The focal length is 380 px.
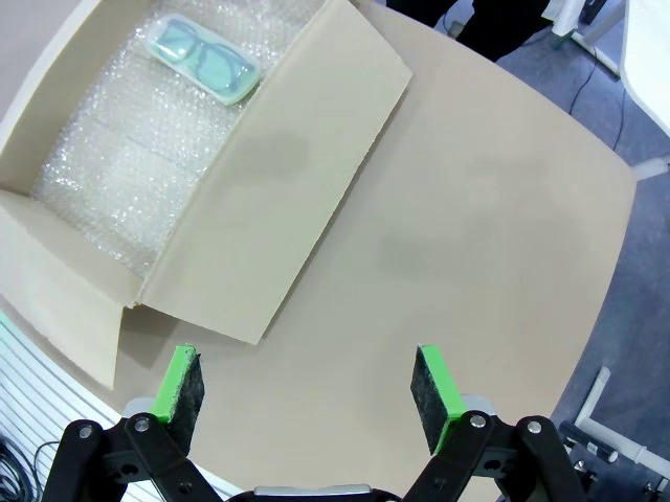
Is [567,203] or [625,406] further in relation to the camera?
[625,406]

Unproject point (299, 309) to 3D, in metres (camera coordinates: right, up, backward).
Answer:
(-0.036, -0.052, -0.385)

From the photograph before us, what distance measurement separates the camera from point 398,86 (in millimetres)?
377

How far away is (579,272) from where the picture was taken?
1.301 ft

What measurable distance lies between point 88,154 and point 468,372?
1.677 ft

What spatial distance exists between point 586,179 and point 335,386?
39.8 centimetres

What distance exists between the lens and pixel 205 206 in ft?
0.966

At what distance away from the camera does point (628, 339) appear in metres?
1.266

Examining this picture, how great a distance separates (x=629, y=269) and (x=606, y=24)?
1.053 meters

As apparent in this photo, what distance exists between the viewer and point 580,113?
1318mm

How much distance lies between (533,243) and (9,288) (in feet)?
1.974

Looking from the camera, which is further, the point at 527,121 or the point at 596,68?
the point at 596,68

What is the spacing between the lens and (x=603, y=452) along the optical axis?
0.950 metres

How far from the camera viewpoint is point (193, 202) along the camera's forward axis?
289 mm

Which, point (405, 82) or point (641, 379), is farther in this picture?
point (641, 379)

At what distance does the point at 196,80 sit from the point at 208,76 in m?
0.015

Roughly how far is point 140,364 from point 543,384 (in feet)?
1.544

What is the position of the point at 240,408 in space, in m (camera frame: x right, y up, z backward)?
(-0.103, -0.162, -0.380)

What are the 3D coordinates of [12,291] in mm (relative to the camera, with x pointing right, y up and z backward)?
(-362, -37, -313)

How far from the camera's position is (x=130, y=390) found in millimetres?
376

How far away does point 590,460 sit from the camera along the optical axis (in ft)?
3.504
